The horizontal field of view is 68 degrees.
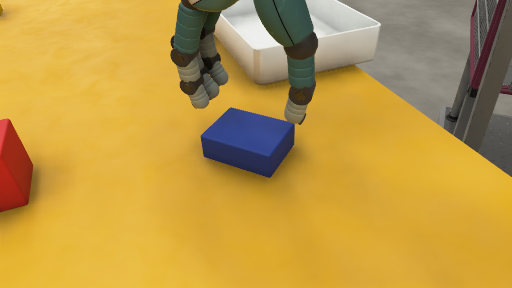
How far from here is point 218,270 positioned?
240 mm

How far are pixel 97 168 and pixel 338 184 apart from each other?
0.201 meters

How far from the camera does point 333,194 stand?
28.9 centimetres

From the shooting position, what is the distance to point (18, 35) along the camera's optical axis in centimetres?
58.7

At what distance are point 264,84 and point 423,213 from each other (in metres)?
0.223

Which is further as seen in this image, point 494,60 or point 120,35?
point 494,60

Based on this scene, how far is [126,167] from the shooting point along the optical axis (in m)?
0.325

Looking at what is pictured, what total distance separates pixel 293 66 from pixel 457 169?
0.163m

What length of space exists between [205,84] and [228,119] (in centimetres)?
3.8

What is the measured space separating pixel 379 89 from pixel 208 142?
8.08 inches

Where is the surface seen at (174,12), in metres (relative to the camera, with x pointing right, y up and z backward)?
(-0.137, 0.221, -0.644)

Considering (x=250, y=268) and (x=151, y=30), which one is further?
(x=151, y=30)

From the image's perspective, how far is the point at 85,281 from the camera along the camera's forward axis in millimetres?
238

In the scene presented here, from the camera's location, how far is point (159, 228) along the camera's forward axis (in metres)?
0.270

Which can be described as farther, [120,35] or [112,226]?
[120,35]

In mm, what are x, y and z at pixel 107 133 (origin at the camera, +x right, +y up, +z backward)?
(-142, 10, -366)

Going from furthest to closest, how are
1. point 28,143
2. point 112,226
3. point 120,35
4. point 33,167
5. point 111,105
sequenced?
point 120,35 > point 111,105 > point 28,143 > point 33,167 > point 112,226

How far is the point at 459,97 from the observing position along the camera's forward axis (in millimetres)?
1392

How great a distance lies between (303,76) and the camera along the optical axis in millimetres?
255

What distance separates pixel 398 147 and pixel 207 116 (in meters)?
0.182

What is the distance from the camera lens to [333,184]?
29.8 cm

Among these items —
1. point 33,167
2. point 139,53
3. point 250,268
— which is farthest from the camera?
point 139,53

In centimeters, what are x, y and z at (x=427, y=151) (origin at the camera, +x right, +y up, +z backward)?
(14.6, -0.6, -32.5)
